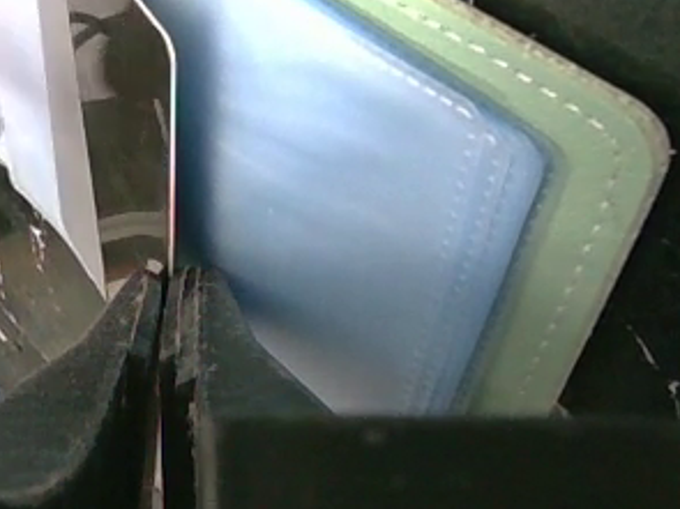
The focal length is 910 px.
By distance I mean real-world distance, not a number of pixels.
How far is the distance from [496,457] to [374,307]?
0.083 metres

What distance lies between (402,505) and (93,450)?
0.048 m

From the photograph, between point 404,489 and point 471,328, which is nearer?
point 404,489

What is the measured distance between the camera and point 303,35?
107 mm

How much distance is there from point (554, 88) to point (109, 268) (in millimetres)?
107

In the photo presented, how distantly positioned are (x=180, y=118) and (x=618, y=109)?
0.222 ft

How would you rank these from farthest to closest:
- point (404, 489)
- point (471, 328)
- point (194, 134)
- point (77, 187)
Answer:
1. point (77, 187)
2. point (194, 134)
3. point (471, 328)
4. point (404, 489)

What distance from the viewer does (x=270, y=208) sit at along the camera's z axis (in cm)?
12.5

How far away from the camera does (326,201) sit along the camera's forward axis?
0.379 ft

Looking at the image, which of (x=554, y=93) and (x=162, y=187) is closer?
(x=554, y=93)

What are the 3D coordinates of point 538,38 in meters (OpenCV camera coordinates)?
(0.020, -0.022, 0.093)

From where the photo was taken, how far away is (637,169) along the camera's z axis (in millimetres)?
86

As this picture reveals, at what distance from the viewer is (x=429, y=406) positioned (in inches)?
4.63

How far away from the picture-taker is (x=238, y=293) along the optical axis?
13.9 cm

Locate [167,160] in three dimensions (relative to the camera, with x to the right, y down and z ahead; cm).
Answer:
(-2.6, -1.4, 13.6)

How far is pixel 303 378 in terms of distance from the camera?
0.136 m

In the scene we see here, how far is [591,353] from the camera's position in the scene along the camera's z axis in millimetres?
106

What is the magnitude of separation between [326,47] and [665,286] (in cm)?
4.4

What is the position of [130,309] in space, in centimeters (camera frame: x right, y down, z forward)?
(-2.7, 0.7, 11.7)

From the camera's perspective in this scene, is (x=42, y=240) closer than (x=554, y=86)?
No

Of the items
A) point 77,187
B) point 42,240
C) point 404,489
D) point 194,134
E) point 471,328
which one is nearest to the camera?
point 404,489

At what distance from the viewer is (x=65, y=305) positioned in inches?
9.43
